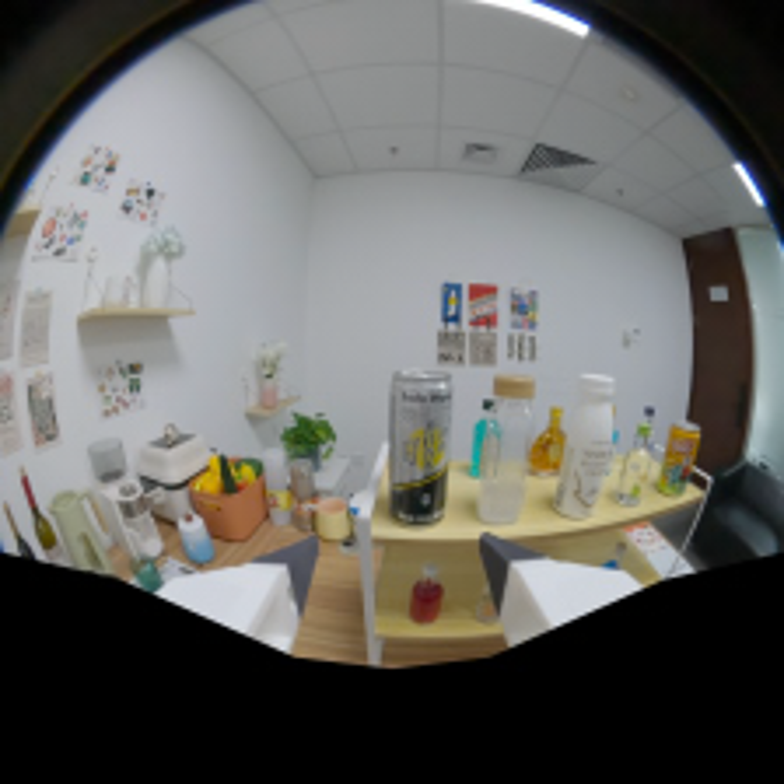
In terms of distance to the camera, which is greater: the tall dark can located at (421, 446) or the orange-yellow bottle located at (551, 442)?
orange-yellow bottle
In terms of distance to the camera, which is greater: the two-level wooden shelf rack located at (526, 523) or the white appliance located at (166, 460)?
white appliance
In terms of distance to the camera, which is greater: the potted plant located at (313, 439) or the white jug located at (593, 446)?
potted plant
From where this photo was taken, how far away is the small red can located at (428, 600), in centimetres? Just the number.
30.2
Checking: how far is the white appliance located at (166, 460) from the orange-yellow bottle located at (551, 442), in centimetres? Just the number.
83.1
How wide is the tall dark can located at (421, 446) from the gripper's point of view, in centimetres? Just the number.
4.8
